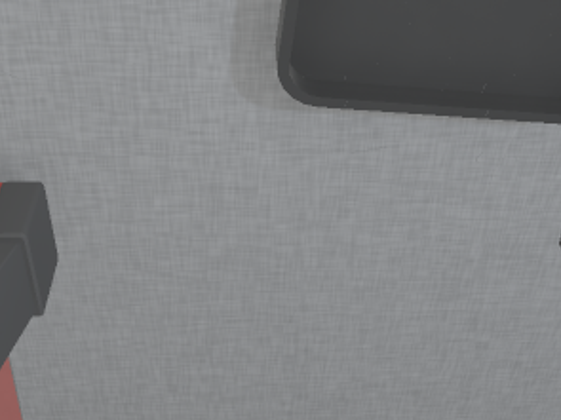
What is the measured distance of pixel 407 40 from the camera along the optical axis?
19.48 inches

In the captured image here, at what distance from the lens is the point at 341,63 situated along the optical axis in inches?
19.79

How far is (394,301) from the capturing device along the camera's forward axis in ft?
2.13

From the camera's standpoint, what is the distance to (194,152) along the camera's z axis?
0.55 m

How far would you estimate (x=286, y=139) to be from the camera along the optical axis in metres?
0.54

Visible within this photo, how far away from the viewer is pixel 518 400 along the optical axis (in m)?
0.74
